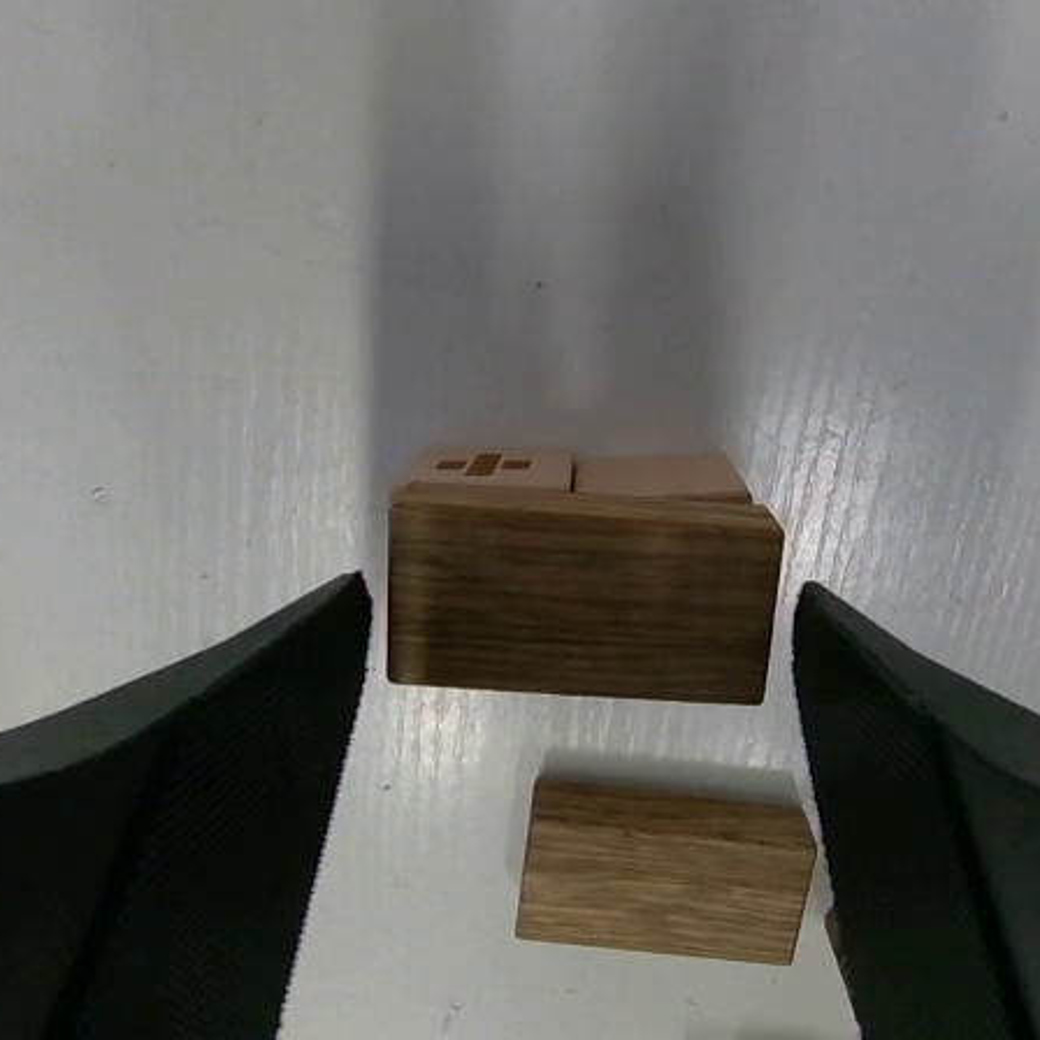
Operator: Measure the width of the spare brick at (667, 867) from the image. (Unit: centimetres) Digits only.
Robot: 3.3
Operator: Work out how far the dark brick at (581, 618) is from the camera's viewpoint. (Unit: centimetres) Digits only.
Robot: 13.9
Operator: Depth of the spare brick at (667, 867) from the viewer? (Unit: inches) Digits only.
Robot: 7.3
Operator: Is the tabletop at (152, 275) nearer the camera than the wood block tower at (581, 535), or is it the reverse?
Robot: wood block tower
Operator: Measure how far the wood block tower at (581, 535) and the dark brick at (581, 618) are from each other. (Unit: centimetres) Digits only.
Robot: 1.3
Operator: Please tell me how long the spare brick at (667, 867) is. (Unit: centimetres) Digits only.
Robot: 5.8
